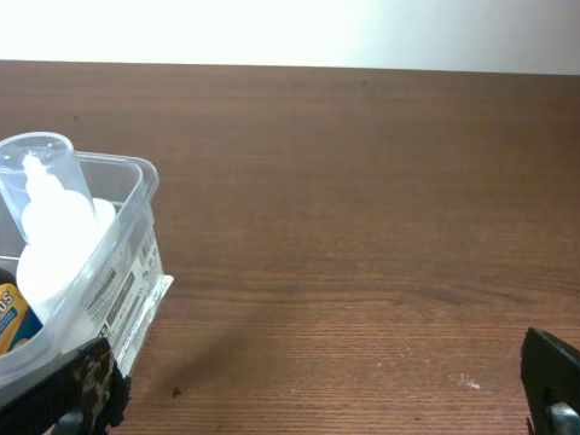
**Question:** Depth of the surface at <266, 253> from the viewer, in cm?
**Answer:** 31.0 cm from the camera.

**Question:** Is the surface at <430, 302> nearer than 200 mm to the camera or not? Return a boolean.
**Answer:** False

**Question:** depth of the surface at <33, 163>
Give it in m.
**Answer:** About 0.151 m.

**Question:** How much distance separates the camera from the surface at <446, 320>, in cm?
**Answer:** Depth: 26.7 cm.

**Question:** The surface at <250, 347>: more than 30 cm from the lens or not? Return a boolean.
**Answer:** False

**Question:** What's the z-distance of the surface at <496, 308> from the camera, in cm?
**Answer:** The surface at <496, 308> sits about 27.4 cm away.

